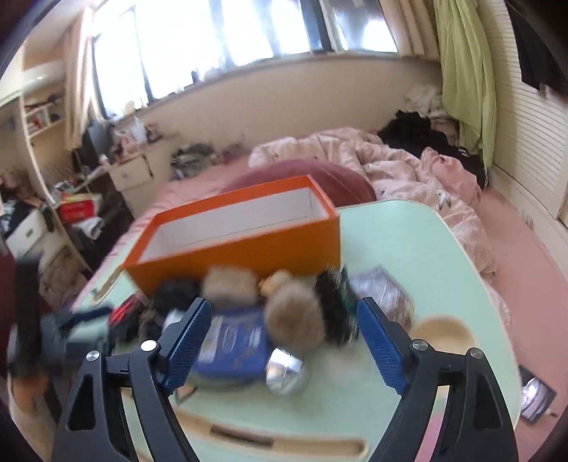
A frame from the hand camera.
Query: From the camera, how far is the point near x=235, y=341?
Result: 15 centimetres
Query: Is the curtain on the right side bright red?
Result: No, it's light green.
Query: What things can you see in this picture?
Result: An orange box with a white inside, a pile of small items on a pale green table, rumpled pink bedding, curtains, windows and two black gripper fingers with blue pads.
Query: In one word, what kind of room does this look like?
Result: Bedroom
